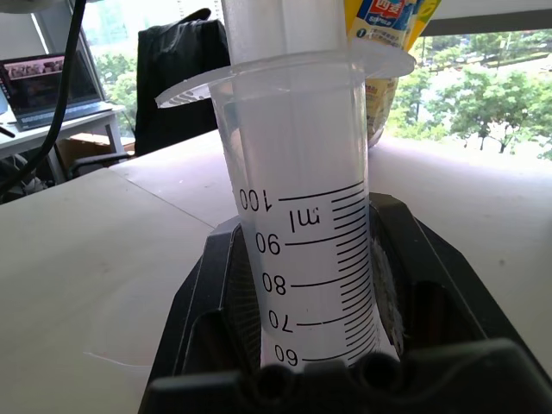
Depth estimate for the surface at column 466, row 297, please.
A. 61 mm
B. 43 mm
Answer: A
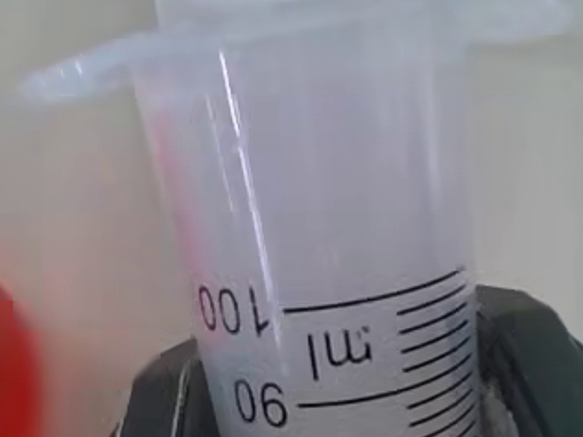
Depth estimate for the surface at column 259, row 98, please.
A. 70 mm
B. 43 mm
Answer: A
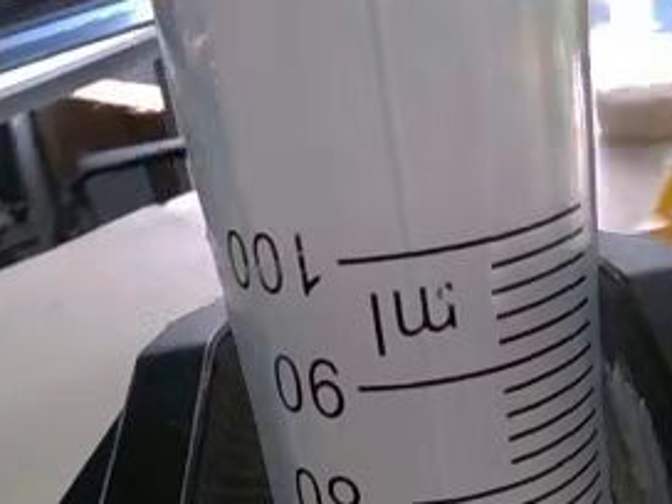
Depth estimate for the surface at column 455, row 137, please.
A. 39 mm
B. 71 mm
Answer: B
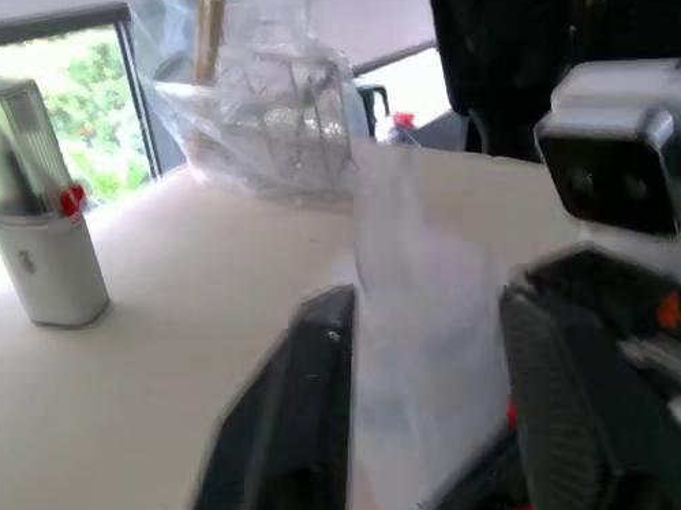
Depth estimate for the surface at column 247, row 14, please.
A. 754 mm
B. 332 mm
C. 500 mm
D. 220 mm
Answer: C
